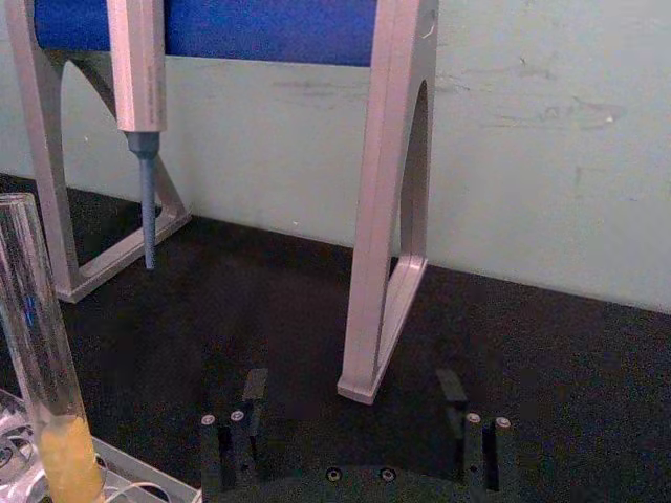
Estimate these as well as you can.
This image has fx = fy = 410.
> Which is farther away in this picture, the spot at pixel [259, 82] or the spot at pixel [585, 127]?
the spot at pixel [259, 82]
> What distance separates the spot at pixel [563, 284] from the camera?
approx. 37.2cm
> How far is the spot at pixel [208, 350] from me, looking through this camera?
approx. 32.1cm
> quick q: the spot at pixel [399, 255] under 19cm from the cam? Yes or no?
no
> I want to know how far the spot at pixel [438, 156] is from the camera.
approx. 35.4cm
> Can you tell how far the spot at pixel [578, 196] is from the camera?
approx. 33.0cm
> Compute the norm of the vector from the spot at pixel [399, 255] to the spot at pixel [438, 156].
approx. 10.7cm
